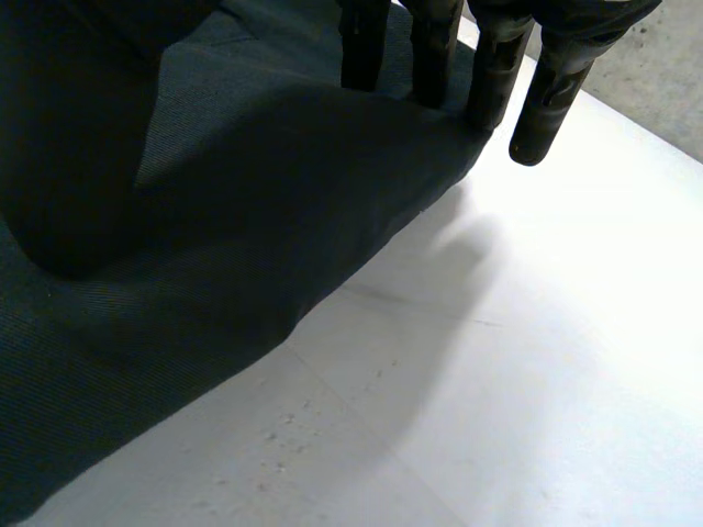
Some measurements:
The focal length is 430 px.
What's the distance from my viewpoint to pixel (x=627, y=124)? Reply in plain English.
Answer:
In this image, the depth of pixel (x=627, y=124) is roughly 0.479 metres.
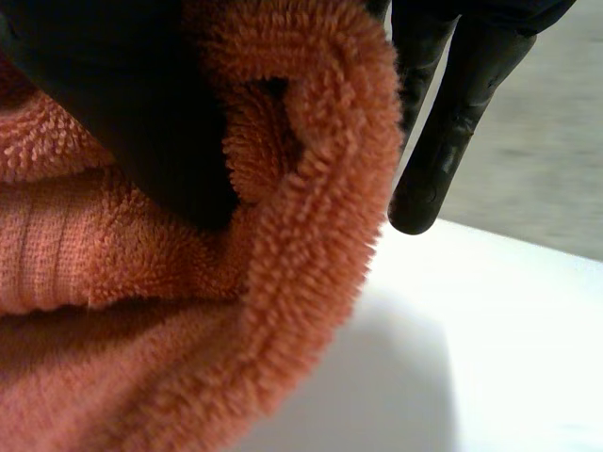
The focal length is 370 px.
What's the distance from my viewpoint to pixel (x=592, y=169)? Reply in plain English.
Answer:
In this image, the depth of pixel (x=592, y=169) is roughly 0.451 metres.
